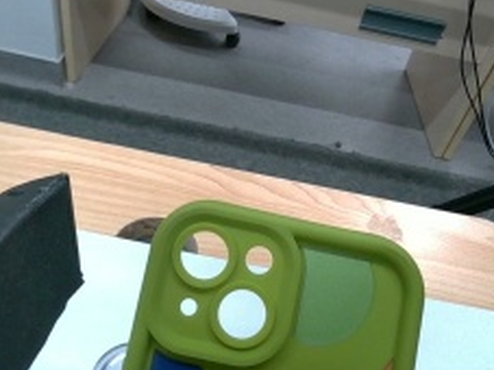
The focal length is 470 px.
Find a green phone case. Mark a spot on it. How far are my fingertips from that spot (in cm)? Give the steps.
Where the fingertips would meet: at (286, 190), depth ≈ 11.2 cm
Green phone case: at (268, 338), depth ≈ 12.9 cm
Forward = object depth - fingertip depth = 12.9 - 11.2 = 1.7 cm
Right of the fingertips ≈ -0.3 cm
Down from the fingertips ≈ 4.2 cm
Distance = √(forward² + right² + down²) = √(1.7² + (-0.3)² + 4.2²) = 4.5 cm
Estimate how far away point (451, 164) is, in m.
1.485
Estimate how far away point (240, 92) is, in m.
1.592
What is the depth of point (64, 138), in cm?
33.8
